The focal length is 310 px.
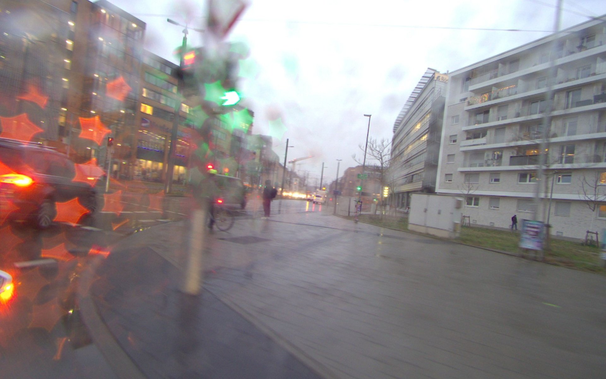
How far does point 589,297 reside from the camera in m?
5.96

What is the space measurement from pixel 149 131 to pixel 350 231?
6684 cm

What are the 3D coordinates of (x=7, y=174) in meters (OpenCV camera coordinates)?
(-5.51, -0.43, 5.78)

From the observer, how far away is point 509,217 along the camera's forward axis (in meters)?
37.6

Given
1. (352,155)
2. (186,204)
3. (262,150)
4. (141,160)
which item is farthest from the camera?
(141,160)

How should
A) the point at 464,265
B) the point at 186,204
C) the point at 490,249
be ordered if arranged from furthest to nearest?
the point at 186,204
the point at 490,249
the point at 464,265

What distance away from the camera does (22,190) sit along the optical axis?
5924 millimetres

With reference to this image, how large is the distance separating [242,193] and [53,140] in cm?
4474

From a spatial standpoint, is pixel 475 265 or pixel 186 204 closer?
pixel 475 265

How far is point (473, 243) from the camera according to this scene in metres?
13.1

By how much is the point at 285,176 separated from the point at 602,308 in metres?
51.6

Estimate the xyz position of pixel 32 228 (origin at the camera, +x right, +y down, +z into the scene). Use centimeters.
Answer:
(-545, 59, 623)

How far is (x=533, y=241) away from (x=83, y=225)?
43.3 feet

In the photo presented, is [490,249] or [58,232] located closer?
[58,232]

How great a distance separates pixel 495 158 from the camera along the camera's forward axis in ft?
127

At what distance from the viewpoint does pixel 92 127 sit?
20.6 metres

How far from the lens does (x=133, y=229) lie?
8.42 metres

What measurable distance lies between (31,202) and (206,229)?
4425 millimetres

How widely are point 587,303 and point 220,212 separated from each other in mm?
8826

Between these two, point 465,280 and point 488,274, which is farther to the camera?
point 488,274

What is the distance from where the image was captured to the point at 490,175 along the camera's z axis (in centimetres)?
3984

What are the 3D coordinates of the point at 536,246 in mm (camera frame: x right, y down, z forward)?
(7400, 1490, 9944)

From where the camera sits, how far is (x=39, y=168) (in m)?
6.15
